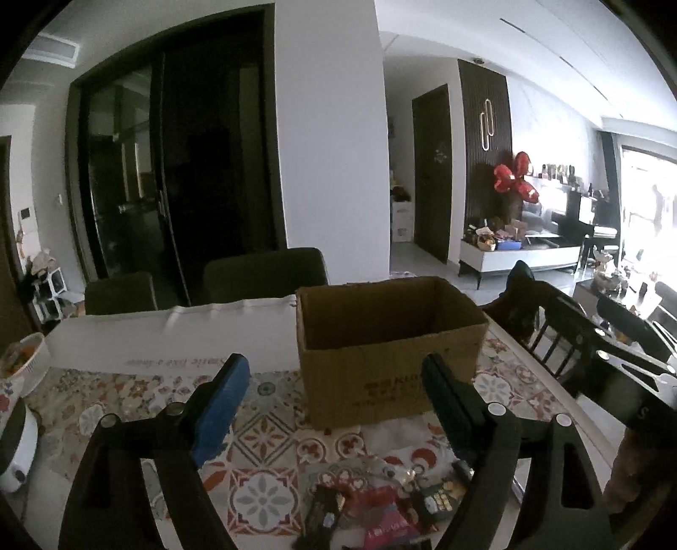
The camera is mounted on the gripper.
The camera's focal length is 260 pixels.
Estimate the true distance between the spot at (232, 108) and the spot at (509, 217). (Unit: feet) It's about 8.7 feet.
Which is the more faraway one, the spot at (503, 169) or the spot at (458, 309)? The more distant is the spot at (503, 169).
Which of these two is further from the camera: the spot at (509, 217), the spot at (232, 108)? The spot at (509, 217) is further.
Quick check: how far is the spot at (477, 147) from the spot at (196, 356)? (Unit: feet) About 8.9 feet.
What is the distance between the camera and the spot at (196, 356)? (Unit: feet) Approximately 1.5 feet.
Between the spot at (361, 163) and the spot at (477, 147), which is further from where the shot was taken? The spot at (477, 147) is the farther one.
